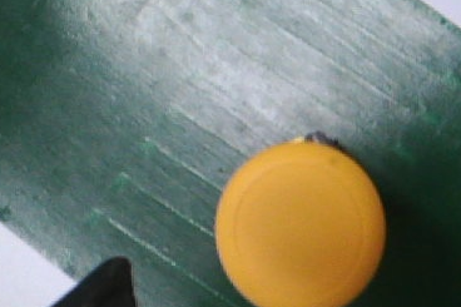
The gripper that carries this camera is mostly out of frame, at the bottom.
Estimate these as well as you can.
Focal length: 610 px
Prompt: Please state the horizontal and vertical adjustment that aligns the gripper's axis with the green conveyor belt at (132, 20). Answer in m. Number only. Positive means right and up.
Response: (-0.060, 0.034)

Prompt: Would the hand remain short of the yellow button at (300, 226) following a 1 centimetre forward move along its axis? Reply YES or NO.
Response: YES

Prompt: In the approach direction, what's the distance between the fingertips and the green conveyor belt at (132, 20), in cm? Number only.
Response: 10.7

